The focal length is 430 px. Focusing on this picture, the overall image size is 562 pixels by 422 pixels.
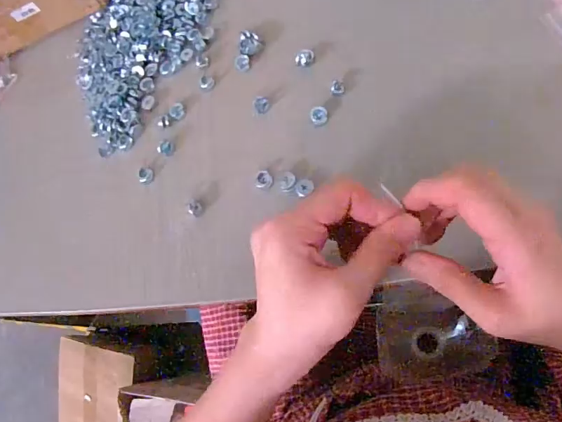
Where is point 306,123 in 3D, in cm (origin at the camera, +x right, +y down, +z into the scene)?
(2.0, -7.5, 36.3)

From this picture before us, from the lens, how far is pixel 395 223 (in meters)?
0.251

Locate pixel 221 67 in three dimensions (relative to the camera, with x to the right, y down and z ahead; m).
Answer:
(-0.063, -0.138, 0.403)

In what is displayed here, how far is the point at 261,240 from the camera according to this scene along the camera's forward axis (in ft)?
0.823

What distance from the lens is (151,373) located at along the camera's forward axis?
883mm

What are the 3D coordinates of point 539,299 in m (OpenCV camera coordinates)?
(0.148, 0.053, 0.214)

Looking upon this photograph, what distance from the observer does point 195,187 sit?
367 millimetres

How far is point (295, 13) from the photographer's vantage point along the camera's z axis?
0.401 metres

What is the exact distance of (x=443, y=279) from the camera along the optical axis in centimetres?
24.0

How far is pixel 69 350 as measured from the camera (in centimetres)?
94.2

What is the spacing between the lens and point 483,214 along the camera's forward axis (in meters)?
0.214

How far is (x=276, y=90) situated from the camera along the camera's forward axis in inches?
14.89
